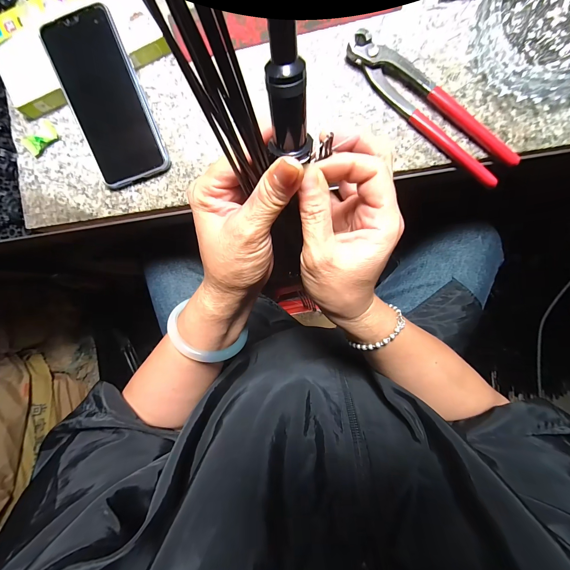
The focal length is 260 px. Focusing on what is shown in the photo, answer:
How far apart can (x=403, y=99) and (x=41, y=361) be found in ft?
4.374

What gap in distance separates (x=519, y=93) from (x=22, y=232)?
555 millimetres

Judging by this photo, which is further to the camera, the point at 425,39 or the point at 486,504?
the point at 425,39

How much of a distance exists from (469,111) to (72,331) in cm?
132.8

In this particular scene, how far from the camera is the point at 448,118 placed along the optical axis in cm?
26.6

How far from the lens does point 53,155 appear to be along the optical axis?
29.5cm

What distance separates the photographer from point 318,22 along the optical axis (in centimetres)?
26.9

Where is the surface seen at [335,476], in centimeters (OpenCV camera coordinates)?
(3.4, 12.6, 17.2)

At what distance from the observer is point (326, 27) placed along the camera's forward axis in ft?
0.887

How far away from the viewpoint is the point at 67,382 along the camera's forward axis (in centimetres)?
106.4

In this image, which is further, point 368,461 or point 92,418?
point 92,418

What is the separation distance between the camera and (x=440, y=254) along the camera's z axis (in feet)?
1.363

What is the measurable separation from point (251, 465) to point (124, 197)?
0.952 ft

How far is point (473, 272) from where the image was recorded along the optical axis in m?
0.396

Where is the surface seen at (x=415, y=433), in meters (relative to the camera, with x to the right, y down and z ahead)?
(0.102, 0.116, 0.204)

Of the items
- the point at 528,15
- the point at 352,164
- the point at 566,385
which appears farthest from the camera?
the point at 566,385

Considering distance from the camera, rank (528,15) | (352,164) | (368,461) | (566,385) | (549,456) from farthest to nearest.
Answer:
(566,385) > (528,15) > (549,456) > (368,461) > (352,164)

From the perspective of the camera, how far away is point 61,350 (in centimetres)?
101.9

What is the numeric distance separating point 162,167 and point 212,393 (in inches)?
9.26

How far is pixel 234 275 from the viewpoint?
0.173 meters

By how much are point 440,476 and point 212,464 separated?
0.150 meters

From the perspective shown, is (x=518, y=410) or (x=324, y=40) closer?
(x=518, y=410)

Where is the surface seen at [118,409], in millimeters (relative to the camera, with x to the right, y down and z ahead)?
(-145, 109, 228)
